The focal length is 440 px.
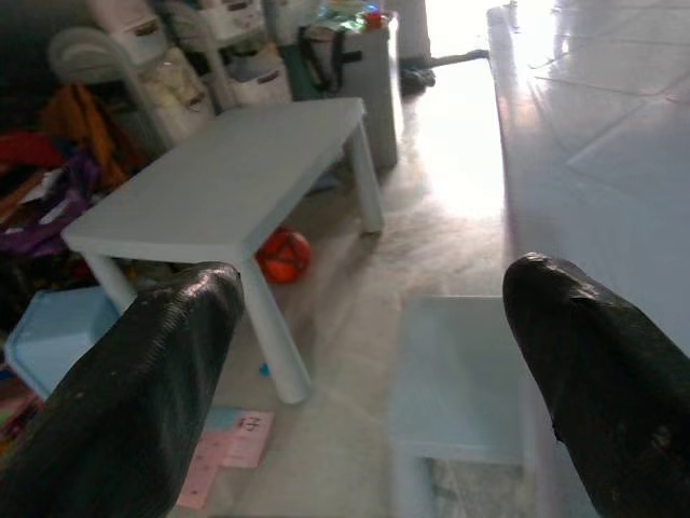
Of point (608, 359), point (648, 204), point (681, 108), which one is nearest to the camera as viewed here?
point (608, 359)

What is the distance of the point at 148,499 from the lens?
6.3 cm

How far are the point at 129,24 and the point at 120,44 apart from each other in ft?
0.210

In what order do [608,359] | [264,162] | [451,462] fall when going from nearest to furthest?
1. [608,359]
2. [451,462]
3. [264,162]

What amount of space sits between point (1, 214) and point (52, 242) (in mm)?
153

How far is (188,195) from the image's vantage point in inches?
36.77

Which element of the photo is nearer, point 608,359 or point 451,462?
point 608,359

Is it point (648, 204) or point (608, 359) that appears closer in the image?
point (608, 359)

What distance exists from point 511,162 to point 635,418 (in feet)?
0.686

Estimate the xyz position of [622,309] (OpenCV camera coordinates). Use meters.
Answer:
(0.045, 0.008, 0.070)

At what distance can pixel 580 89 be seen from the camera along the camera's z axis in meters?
0.318

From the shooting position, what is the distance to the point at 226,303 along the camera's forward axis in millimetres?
91

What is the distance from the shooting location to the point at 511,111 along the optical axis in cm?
30.6

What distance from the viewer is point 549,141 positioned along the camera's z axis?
261mm

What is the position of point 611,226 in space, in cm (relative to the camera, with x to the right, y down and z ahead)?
(11.6, -1.4, 18.8)

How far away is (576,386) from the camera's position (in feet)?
0.241

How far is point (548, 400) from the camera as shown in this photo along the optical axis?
8.3 centimetres

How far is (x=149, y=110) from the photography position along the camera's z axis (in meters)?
1.335

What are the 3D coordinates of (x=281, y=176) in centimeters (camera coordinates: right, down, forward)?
(-13.5, -17.3, 92.0)

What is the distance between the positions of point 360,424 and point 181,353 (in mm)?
894

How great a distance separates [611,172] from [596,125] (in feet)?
0.200

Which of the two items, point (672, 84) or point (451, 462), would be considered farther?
point (451, 462)

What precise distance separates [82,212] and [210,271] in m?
1.157
